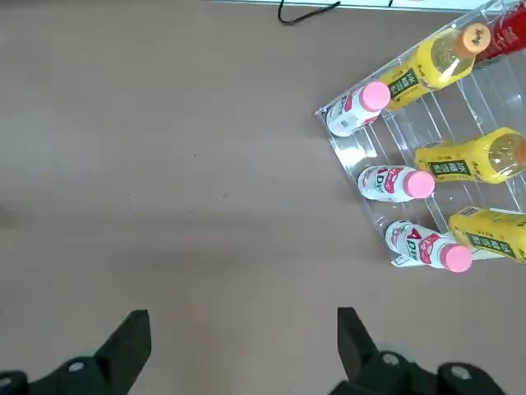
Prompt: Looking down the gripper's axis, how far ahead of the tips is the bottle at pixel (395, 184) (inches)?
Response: Estimated 13.1 in.

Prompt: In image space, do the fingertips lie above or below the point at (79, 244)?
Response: In the shot, the fingertips are below the point at (79, 244).

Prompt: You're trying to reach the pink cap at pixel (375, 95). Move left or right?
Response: Right, judging by the image.

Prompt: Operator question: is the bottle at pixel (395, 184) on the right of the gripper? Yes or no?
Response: yes

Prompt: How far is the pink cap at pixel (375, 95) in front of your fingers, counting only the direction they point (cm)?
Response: Roughly 30.3 cm ahead of the tips.

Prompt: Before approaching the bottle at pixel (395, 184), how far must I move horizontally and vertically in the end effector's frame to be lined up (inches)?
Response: Go 8.1 in to the right and 1.5 in up.

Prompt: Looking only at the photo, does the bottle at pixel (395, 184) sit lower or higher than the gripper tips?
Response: In the photo, the bottle at pixel (395, 184) appears higher than the gripper tips.

